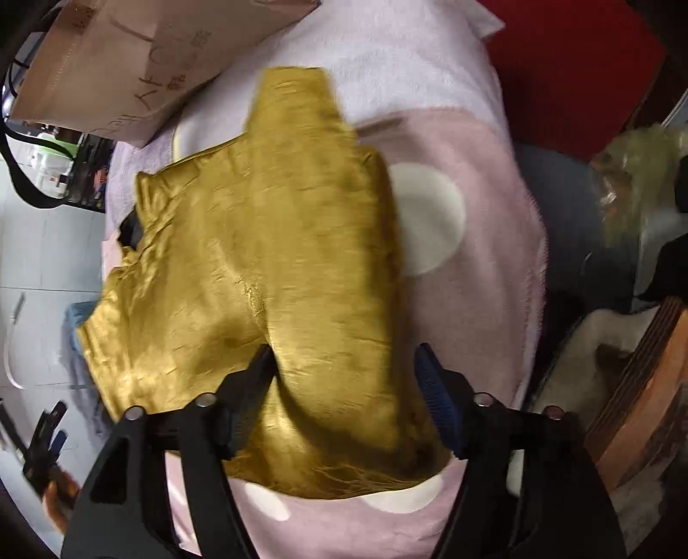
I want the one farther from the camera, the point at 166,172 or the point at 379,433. the point at 166,172
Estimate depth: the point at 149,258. 16.9cm
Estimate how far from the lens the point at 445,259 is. 12.9cm
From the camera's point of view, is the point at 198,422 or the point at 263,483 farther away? the point at 263,483
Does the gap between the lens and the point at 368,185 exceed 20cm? no
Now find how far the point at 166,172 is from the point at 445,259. 22.7cm
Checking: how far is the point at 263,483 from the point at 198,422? 10.5cm
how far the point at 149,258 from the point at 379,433 19.6cm
